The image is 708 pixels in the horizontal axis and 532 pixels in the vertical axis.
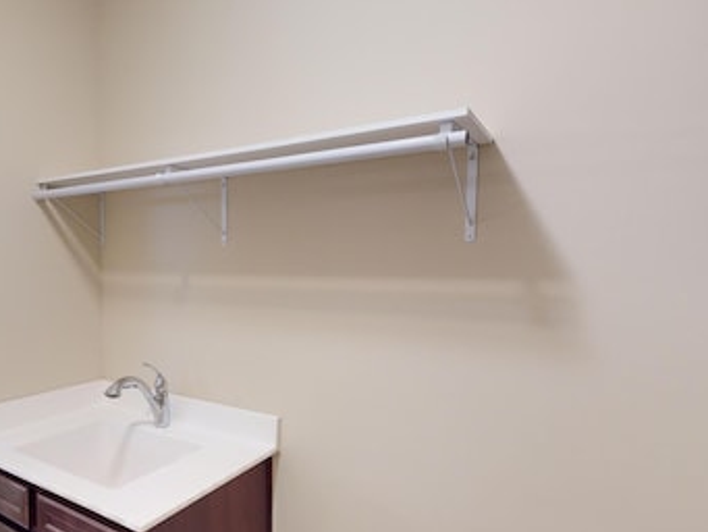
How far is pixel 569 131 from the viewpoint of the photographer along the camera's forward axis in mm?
1385

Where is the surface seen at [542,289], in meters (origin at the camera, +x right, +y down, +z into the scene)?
(0.45, 0.06, 1.41)

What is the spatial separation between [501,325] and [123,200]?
149cm

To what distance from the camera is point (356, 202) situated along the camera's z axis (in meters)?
1.61

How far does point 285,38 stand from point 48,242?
1.18m

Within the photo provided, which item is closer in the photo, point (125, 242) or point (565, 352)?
point (565, 352)

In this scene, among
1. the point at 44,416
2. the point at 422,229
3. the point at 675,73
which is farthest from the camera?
the point at 44,416

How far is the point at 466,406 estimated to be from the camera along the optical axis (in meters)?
1.48

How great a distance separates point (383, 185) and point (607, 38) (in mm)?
615

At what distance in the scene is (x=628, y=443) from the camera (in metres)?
1.34

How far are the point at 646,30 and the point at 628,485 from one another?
3.41 feet

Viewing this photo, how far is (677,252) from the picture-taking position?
130cm

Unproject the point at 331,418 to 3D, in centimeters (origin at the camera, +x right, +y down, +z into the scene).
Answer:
(-9, 49, 164)

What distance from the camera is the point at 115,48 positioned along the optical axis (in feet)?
6.64

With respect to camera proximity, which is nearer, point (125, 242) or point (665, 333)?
point (665, 333)

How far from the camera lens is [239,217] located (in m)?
1.77

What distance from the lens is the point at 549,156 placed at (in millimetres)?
1403

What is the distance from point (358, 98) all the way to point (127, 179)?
85 centimetres

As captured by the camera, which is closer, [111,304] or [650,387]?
[650,387]

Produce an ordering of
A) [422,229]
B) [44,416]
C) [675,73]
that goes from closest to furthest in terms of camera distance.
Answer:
[675,73] < [422,229] < [44,416]

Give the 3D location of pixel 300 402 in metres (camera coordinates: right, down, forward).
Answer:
(-0.19, 0.45, 1.69)

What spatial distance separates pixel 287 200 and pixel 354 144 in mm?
375

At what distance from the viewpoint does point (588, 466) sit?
1.37 meters
